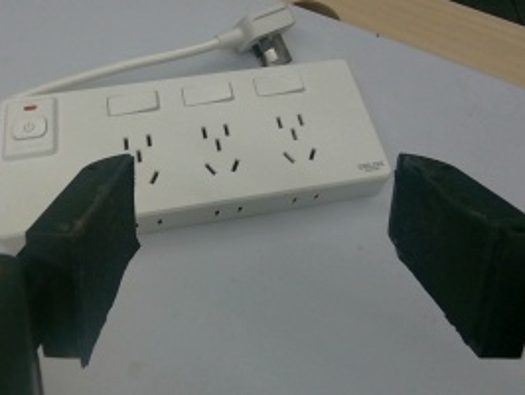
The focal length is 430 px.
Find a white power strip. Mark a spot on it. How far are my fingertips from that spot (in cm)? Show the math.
Where the fingertips would meet: pixel (258, 182), depth ≈ 11.2 cm
White power strip: pixel (251, 143), depth ≈ 24.2 cm
Ahead = object depth - fingertip depth = 24.2 - 11.2 = 13.0 cm
Right of the fingertips ≈ 0.7 cm
Down from the fingertips ≈ -1.4 cm
Total distance = sqrt(ahead^2 + right^2 + down^2) = sqrt(13.0^2 + 0.7^2 + (-1.4)^2) = 13.1 cm
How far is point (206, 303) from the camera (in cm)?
22.2
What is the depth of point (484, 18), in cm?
36.7
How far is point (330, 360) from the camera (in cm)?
21.1
